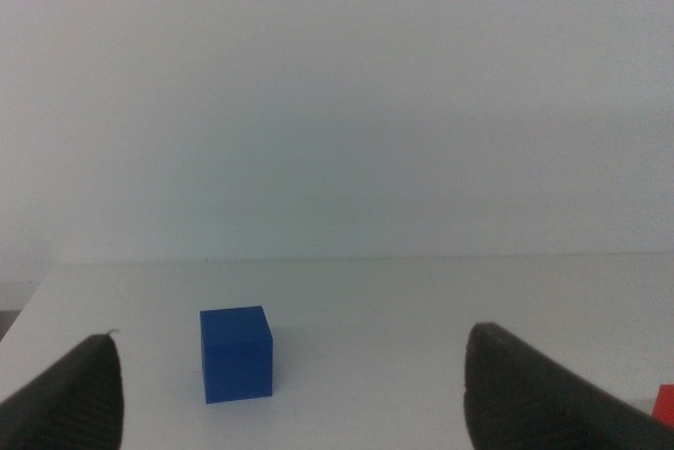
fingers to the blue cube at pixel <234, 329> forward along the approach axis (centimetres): 26.5
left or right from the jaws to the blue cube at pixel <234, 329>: left
